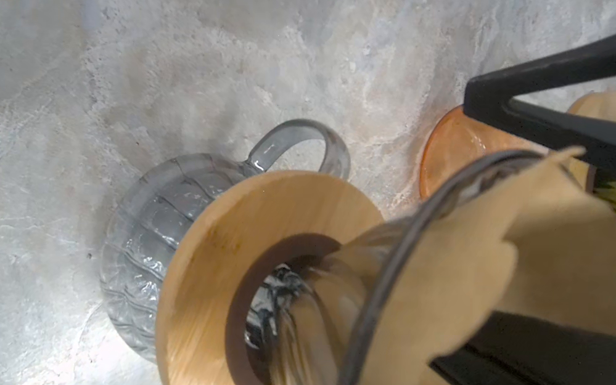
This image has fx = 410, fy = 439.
> How far do you reckon the spot at column 420, row 127 is from the spot at column 334, row 45?
A) 21 centimeters B) 43 centimeters C) 10 centimeters
C) 10 centimeters
> Tell me how far into the scene the spot at column 334, row 45 sits, measured from the camera.
A) 6 centimeters B) 29 centimeters C) 13 centimeters
B) 29 centimeters
> Let me know the depth of the spot at column 354, row 102.
A) 31 centimeters B) 127 centimeters C) 259 centimeters D) 62 centimeters
A) 31 centimeters
> What's the z-distance of the spot at column 283, row 32 from the camera?
A) 26 centimeters B) 13 centimeters
A) 26 centimeters
